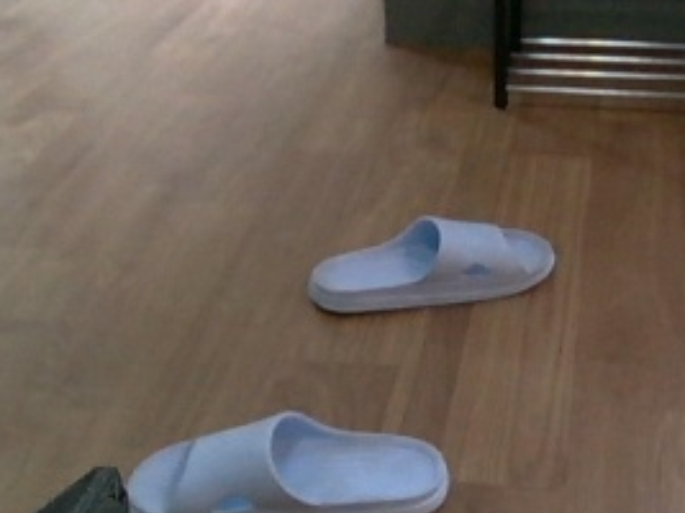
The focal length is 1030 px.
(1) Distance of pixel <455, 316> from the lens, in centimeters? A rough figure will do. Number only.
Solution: 98
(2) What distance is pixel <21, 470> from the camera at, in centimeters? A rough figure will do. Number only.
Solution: 86
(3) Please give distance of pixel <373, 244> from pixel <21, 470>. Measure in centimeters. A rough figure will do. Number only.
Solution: 42
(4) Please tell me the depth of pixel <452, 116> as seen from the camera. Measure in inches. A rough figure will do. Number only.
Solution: 54
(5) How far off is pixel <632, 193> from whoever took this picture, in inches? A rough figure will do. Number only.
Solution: 46
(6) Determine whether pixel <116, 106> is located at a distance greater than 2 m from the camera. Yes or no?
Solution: No
